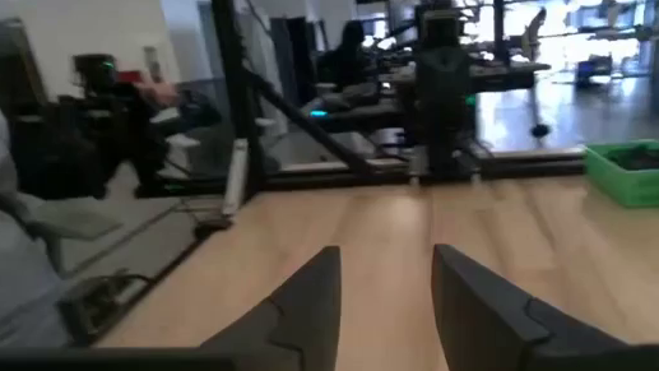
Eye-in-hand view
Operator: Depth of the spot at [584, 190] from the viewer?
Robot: ~62cm
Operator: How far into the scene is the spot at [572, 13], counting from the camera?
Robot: ~397cm
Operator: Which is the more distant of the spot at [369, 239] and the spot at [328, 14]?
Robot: the spot at [328, 14]
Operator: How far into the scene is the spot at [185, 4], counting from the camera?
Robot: ~386cm
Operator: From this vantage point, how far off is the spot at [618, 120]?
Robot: ~364cm
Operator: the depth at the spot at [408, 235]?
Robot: ~56cm
